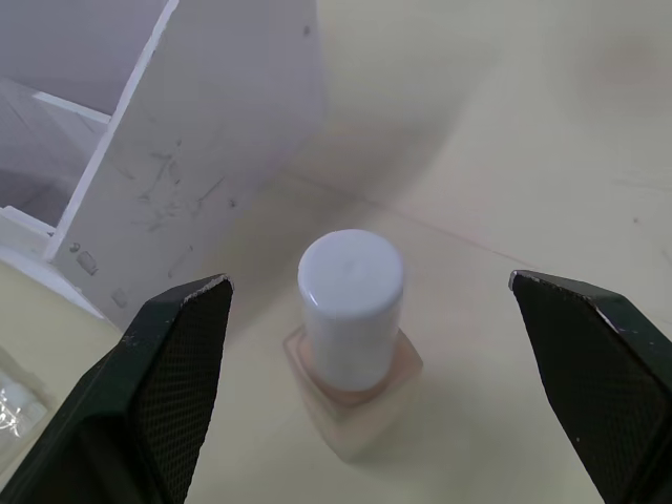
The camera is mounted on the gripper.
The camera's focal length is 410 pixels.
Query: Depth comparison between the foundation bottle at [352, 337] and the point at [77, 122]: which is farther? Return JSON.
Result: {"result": "point at [77, 122]"}
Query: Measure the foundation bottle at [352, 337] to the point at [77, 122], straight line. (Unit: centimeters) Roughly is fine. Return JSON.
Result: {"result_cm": 17}
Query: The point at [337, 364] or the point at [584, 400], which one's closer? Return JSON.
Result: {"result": "point at [584, 400]"}
